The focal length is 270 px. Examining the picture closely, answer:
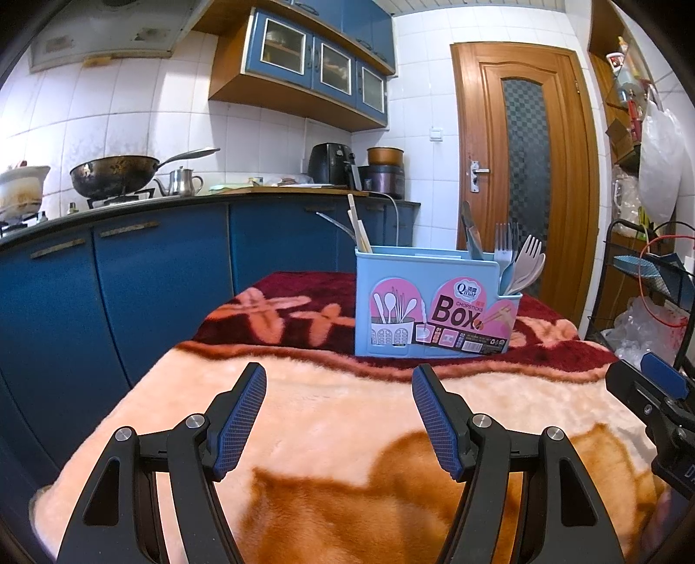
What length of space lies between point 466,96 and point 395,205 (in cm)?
83.4

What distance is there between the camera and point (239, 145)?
1.099 m

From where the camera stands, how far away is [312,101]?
1.087m

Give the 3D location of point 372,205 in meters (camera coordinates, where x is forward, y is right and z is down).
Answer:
(1.204, 0.144, -0.428)

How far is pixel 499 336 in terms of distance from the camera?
26.4 centimetres

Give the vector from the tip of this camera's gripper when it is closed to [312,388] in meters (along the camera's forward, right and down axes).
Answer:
(0.086, -0.025, 0.043)

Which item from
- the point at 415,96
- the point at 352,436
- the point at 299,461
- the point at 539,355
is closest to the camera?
the point at 299,461

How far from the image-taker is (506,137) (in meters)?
1.059

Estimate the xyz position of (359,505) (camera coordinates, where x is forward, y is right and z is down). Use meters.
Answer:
(0.117, 0.010, 0.117)

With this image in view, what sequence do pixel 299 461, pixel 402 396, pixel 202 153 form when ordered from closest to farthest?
pixel 299 461
pixel 402 396
pixel 202 153

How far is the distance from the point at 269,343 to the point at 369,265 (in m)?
0.143

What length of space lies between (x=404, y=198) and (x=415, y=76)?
0.896 metres

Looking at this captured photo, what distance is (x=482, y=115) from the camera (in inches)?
42.45

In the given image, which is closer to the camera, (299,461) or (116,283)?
(299,461)

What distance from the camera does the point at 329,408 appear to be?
19.5 cm

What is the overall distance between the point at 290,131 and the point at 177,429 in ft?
5.241

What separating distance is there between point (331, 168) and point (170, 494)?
4.380 ft

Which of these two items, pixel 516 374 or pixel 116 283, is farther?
pixel 116 283

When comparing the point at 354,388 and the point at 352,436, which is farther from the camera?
the point at 354,388

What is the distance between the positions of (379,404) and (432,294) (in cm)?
11.6

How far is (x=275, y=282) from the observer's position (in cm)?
50.6

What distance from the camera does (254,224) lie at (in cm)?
74.1

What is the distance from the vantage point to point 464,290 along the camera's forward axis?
24.5 centimetres

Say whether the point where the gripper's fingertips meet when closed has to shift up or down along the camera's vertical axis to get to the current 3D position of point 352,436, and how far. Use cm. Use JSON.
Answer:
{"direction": "down", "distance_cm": 6.3}

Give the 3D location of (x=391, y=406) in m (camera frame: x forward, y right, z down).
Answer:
(0.197, 0.039, 0.086)

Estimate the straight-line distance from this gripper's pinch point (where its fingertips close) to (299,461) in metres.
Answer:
0.078

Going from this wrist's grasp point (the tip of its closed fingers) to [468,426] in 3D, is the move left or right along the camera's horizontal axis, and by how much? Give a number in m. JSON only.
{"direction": "right", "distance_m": 0.041}
